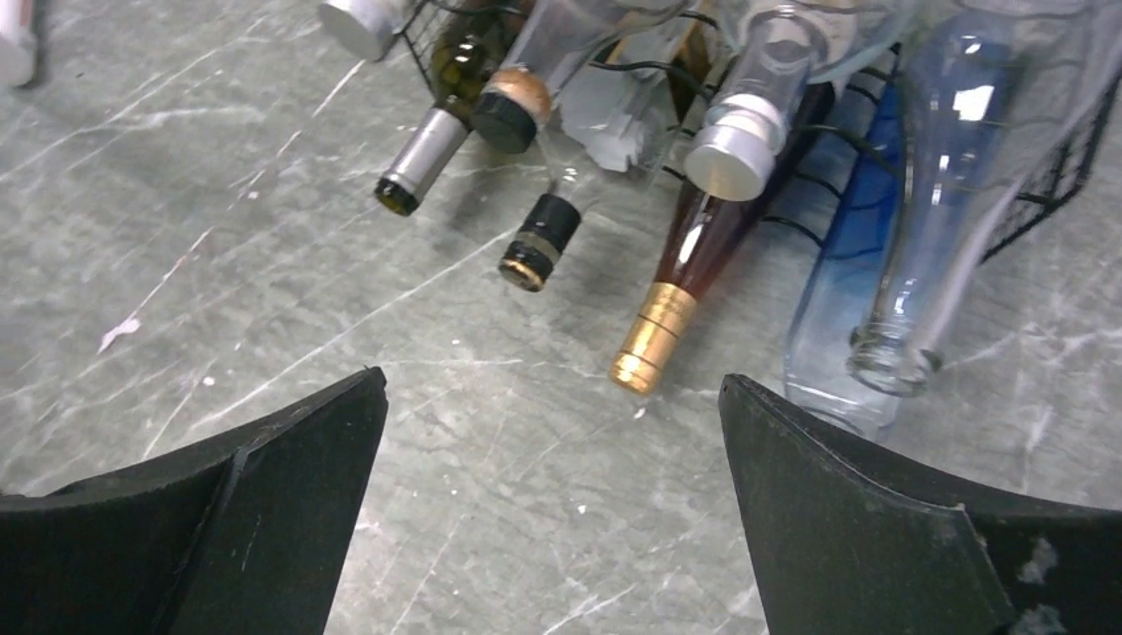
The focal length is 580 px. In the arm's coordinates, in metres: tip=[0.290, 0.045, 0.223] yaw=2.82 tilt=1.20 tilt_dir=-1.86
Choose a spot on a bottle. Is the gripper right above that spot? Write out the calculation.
Bottle: pixel (715, 221)
Spot straight below the gripper: (590, 459)
Error right in the image ≈ 0.077 m
Error up in the image ≈ 0.132 m
Image right, in the arm's axes = (cos(yaw), sin(yaw)) = (cos(2.82), sin(2.82)) = (-0.949, 0.316)
Image up, in the arm's axes = (-sin(yaw), cos(yaw)) = (-0.316, -0.949)
Move = error right * image right + error up * image up = 0.077 * (-0.949, 0.316) + 0.132 * (-0.316, -0.949) = (-0.115, -0.101) m
Goal = tip + move = (0.290, 0.045) + (-0.115, -0.101) = (0.175, -0.056) m
Length of the move = sqrt((-0.115)^2 + (-0.101)^2) = 0.153 m
Lined up (within 0.02 m)? 0.153 >= 0.02, so no
